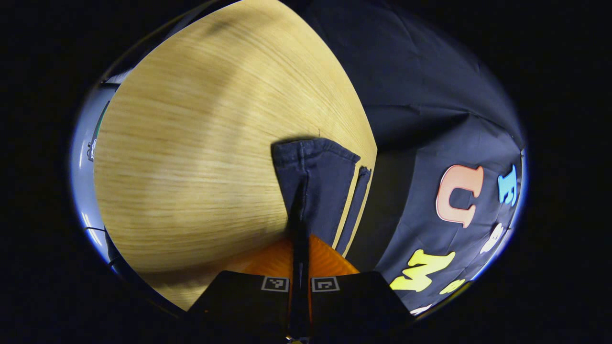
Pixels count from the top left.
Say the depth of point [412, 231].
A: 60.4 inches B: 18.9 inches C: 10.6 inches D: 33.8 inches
B
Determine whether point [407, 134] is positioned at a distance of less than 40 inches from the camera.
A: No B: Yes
B
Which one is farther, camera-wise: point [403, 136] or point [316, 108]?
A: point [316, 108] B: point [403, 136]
B
